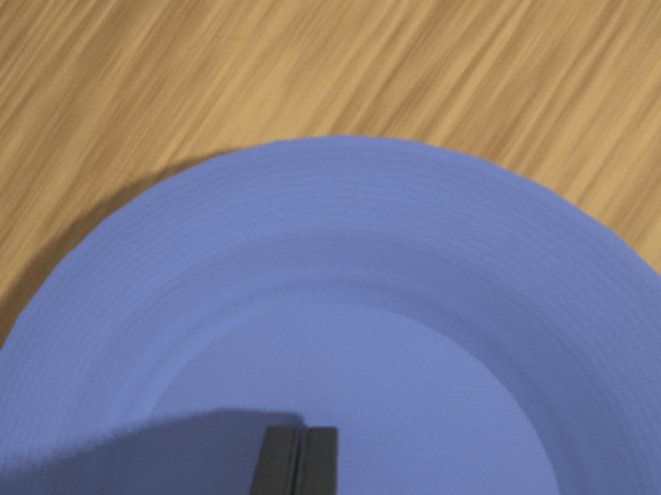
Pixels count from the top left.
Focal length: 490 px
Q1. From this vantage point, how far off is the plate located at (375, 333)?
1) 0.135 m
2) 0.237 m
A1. 1

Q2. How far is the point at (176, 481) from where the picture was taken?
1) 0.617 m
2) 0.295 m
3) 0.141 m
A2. 3

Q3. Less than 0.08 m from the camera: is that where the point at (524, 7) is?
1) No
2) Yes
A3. 1

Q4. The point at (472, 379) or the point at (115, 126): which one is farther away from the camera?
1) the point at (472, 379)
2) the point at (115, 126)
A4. 2

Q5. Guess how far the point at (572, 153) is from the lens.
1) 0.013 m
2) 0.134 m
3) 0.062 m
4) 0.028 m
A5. 2

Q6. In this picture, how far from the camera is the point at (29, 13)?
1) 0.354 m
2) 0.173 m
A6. 2

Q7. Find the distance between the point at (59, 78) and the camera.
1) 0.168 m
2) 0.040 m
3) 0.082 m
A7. 1

